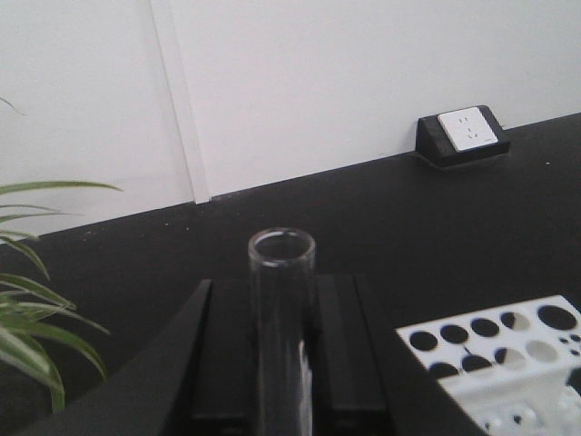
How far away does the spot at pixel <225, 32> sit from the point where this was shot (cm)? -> 69.0 centimeters.
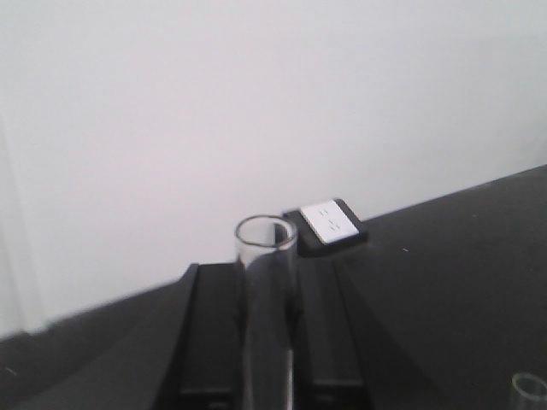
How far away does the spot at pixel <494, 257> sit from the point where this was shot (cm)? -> 75.2 centimeters.
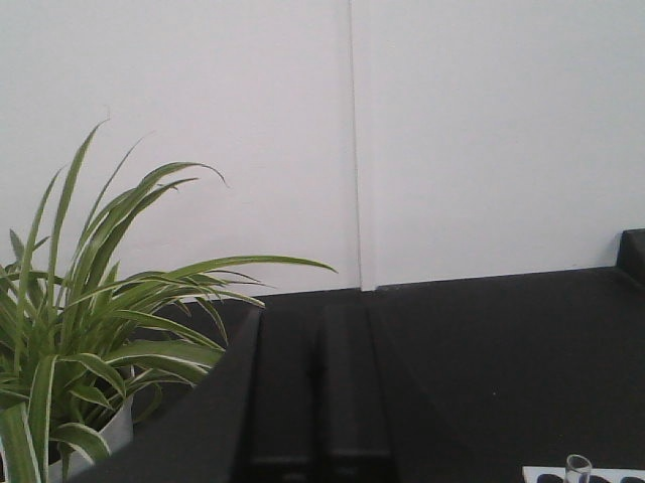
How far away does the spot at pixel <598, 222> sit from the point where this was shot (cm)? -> 85.3 centimeters.
